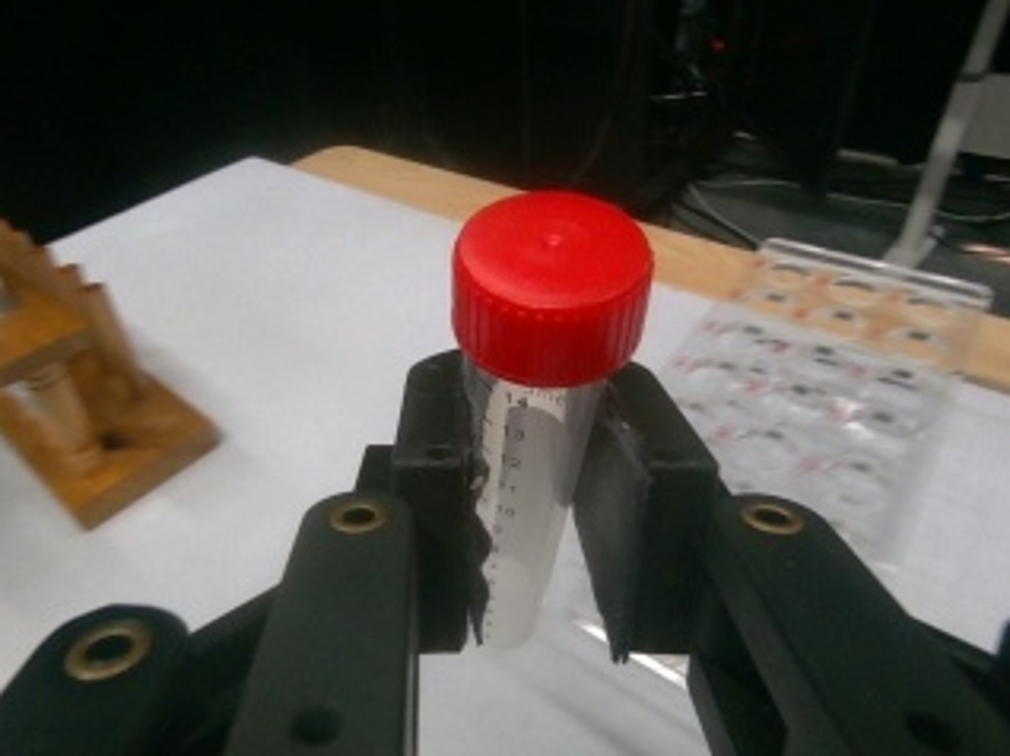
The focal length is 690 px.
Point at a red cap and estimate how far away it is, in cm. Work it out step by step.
Position in the image: (554, 258)
Edges: (455, 289), (649, 289)
Span in pixels = 649 − 455 = 194 px
Physical span ≈ 1.7 cm
Depth = focal length × physical span ÷ span in pixels = 690 × 1.7 ÷ 194 = 6.0 cm
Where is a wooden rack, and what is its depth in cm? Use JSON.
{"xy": [103, 430], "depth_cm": 30.9}
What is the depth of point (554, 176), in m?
1.591
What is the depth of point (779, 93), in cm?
167.8
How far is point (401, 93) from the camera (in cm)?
153.1
